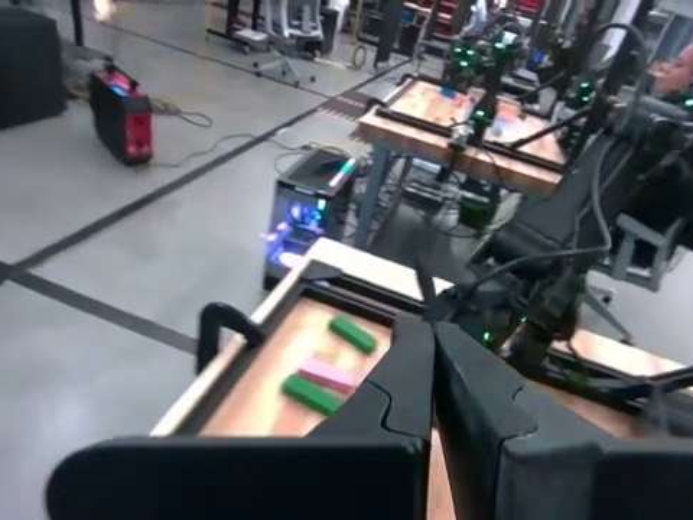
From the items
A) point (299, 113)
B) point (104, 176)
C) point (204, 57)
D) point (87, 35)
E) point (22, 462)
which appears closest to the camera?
point (22, 462)

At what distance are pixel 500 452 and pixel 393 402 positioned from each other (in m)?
0.02

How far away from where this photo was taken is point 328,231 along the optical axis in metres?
1.96

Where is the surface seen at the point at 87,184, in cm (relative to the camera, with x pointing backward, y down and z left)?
(-257.1, -39.4, 134.1)

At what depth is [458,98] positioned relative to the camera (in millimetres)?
2242

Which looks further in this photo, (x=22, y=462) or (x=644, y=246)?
(x=644, y=246)

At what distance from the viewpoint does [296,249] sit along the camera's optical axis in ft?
6.71

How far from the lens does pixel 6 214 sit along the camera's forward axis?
220.8 centimetres

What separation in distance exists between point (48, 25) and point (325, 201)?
2244 mm

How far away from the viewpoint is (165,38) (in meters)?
5.13

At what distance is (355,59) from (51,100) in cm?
375.8

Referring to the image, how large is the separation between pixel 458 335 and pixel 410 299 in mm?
681

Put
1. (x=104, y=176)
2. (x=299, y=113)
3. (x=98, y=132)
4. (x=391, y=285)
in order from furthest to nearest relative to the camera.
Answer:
(x=299, y=113)
(x=98, y=132)
(x=104, y=176)
(x=391, y=285)

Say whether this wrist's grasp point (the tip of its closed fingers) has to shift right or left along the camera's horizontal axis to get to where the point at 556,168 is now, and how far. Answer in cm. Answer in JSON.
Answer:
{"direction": "right", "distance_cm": 72.8}

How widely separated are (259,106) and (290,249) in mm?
2487

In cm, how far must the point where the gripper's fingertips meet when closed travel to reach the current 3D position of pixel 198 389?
50.5

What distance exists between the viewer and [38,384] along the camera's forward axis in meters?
1.52

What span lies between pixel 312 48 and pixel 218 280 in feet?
13.23

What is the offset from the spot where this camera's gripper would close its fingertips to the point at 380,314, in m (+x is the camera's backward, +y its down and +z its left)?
(-0.622, 0.065, -0.033)

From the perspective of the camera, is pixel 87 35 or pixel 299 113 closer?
pixel 299 113

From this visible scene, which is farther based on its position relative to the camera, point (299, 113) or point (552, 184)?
point (299, 113)

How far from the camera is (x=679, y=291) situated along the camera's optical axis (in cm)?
285.2

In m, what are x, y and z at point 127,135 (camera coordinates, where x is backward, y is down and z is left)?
(-2.716, -0.691, 1.202)

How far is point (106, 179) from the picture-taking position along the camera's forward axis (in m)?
2.64

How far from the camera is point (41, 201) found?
2347 mm

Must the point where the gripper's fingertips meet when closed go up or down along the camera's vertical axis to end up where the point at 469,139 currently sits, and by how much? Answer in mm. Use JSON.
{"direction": "up", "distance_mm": 459}

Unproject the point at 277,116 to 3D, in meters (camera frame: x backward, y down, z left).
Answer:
(-4.020, -1.208, 0.565)
